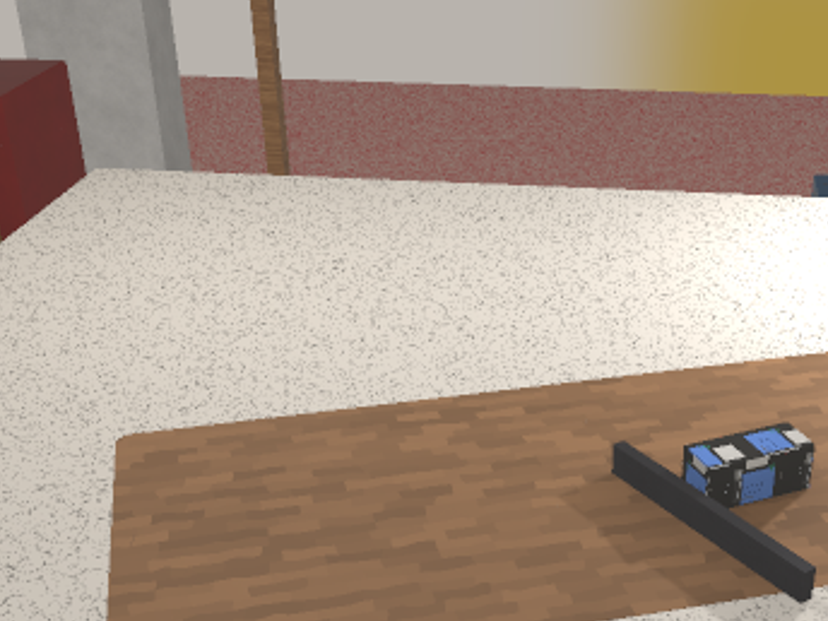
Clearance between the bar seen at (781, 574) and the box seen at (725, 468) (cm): 0.8 cm
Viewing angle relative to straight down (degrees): 65 degrees
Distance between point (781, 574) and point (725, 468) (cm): 9.2 cm
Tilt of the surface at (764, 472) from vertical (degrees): 0 degrees
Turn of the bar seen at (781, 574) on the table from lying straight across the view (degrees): 59 degrees
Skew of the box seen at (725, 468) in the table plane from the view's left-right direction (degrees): 19 degrees
